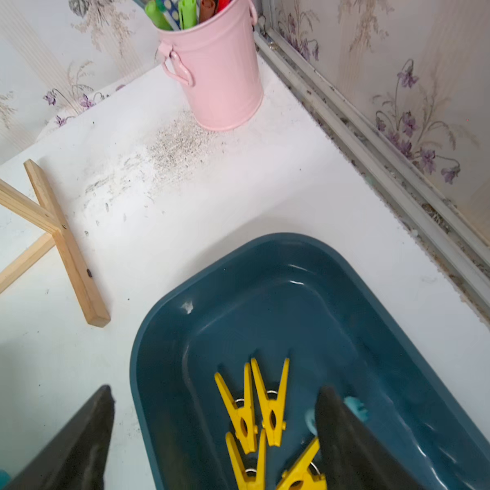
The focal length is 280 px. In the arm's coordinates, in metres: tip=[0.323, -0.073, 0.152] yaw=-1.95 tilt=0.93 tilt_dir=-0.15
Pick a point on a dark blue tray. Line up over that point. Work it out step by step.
Dark blue tray: pixel (283, 272)
Where the gripper would land: (263, 389)
Offset right in the image ≈ 0.024 m
Offset up in the image ≈ 0.083 m
Image right, in the arm's axes = (cos(yaw), sin(yaw)) = (cos(-1.95), sin(-1.95)) = (-0.370, -0.929)
Image up, in the arm's axes = (-sin(yaw), cos(yaw)) = (0.929, -0.370)
Move = offset right × image right + offset up × image up = 0.024 × (-0.370, -0.929) + 0.083 × (0.929, -0.370) = (0.068, -0.053) m
Goal = tip + move = (0.323, -0.073) + (0.068, -0.053) = (0.391, -0.126) m
Distance to move = √(0.068² + (-0.053)²) = 0.086 m
Lined up before moving (within 0.02 m)? 0.086 ≥ 0.02, so no
